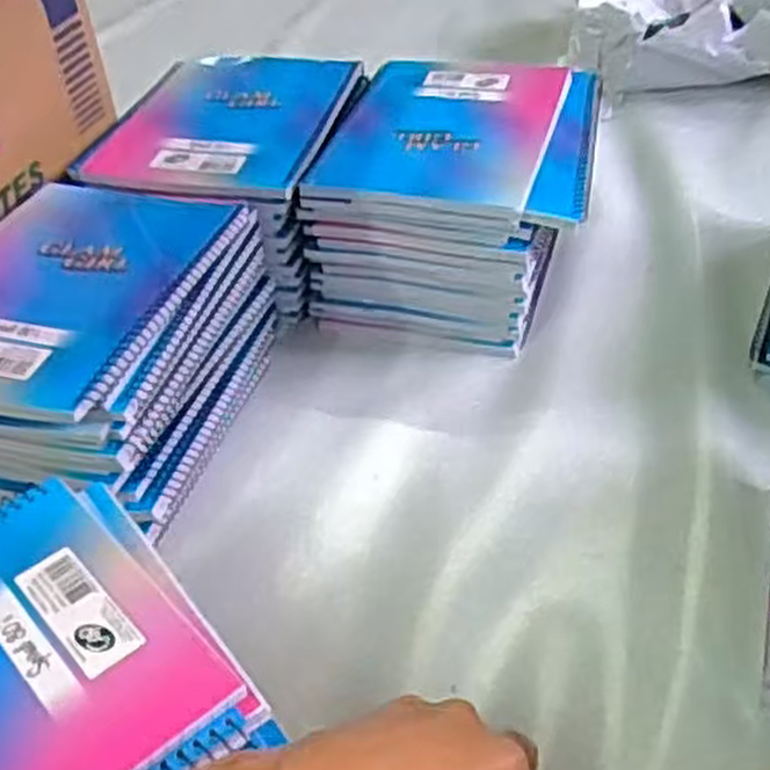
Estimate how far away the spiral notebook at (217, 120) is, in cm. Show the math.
Edge pixels: (73, 176), (362, 65)
Actual size ≈ 22.8 cm
Size in pixels = √((362 − 73)² + (176 − 65)²) = 310 px
Focal length ≈ 910 px
Depth = focal length × actual size ÷ size in pixels = 910 × 22.8 ÷ 310 = 66.9 cm
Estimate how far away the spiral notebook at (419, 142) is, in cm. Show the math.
Edge pixels: (299, 195), (571, 73)
Actual size ≈ 21.1 cm
Size in pixels = √((571 − 299)² + (195 − 73)²) = 298 px
Depth = focal length × actual size ÷ size in pixels = 910 × 21.1 ÷ 298 = 64.4 cm
